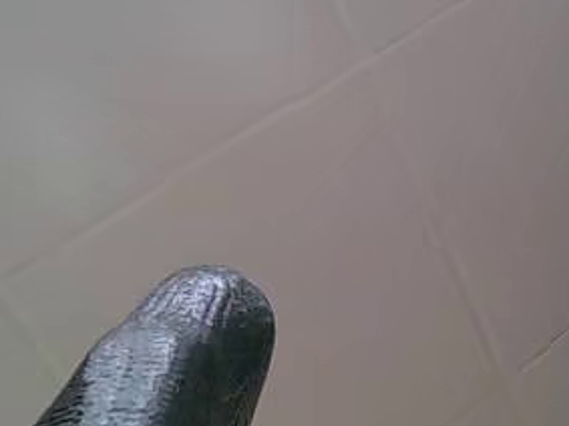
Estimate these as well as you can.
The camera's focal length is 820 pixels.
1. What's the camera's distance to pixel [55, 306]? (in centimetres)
38.8 cm
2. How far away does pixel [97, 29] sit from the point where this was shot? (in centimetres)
35.1 cm
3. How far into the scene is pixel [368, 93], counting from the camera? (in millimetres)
406 mm
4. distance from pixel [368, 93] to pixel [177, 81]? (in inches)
3.7 in
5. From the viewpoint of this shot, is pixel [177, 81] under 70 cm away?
yes
